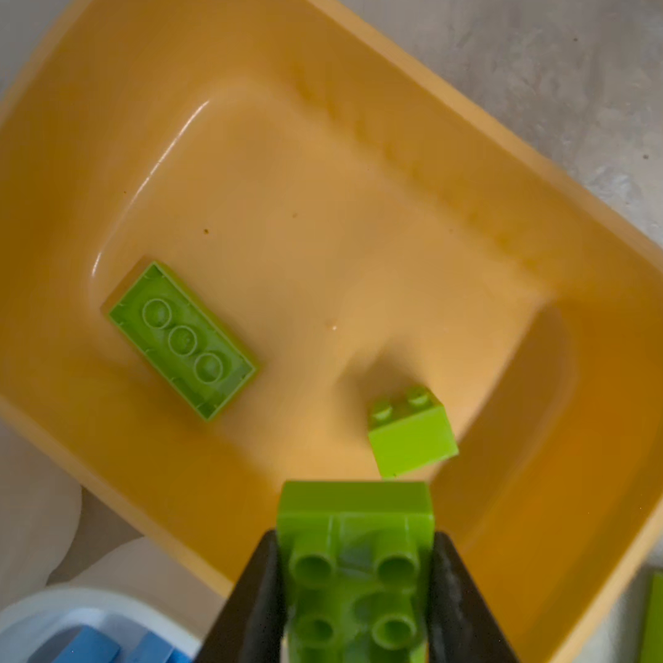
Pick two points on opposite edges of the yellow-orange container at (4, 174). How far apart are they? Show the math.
Real size ~ 24.5 cm
Opposite edges: (8, 96), (639, 567)
Size in pixels = sqrt((639 - 8)**2 + (567 - 96)**2) = 787 px
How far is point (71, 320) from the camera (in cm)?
18.0
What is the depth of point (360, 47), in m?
0.135
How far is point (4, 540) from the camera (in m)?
0.138
